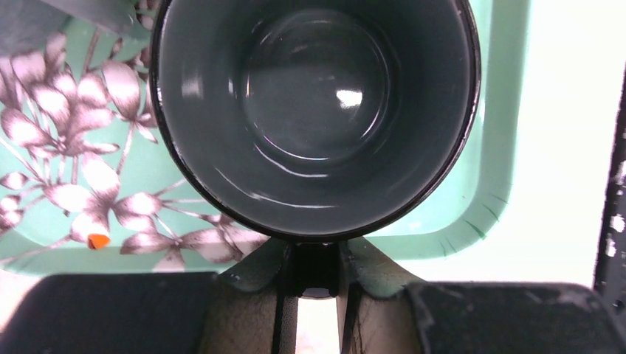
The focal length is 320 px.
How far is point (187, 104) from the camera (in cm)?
9.2
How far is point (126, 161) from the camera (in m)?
0.180
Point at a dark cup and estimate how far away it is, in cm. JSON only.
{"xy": [311, 171], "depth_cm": 12.7}
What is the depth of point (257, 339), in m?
0.058
